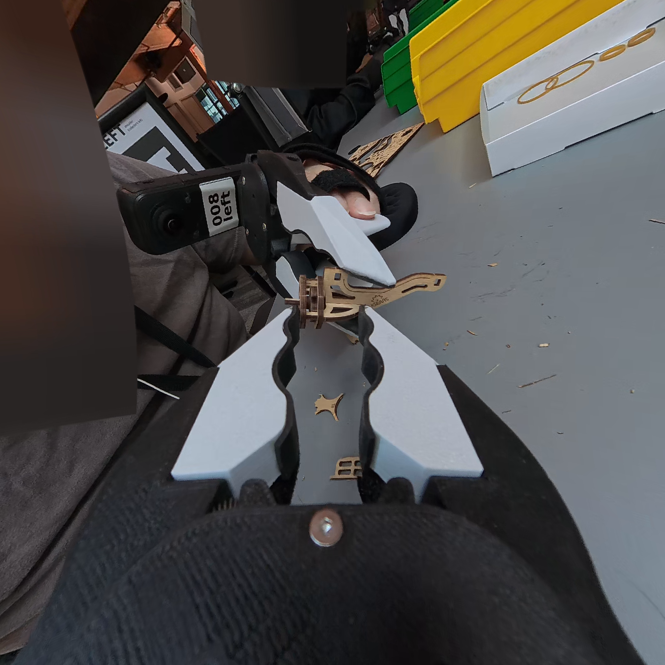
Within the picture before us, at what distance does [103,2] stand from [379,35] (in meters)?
5.310

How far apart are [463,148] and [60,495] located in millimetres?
516

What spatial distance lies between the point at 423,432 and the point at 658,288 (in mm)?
170

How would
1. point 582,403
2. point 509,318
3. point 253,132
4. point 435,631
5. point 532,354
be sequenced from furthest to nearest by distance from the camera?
point 253,132, point 509,318, point 532,354, point 582,403, point 435,631

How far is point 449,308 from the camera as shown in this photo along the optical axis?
0.699 ft

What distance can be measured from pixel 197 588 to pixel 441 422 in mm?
61

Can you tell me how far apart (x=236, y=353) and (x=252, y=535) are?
0.200 ft

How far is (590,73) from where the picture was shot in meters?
0.299

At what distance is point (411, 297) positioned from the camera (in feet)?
0.801

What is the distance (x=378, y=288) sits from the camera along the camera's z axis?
157 millimetres

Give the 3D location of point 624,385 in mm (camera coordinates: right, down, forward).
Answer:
(134, 24, 130)

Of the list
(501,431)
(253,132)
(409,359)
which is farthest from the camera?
(253,132)

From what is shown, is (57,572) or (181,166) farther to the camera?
(181,166)

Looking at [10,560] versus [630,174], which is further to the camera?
[630,174]

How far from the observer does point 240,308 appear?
2.390 metres

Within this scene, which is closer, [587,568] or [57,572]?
[587,568]

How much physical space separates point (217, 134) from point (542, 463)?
4.888 feet

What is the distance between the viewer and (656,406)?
4.72 inches

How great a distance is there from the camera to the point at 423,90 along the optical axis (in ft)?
1.233

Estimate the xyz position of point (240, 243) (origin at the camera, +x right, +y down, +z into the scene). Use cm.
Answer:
(-13.2, -13.0, 40.4)

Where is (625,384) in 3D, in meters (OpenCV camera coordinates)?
(0.135, 0.024, 0.130)

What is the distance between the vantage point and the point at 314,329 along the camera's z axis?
293 mm

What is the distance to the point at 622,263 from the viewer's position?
16.4 cm
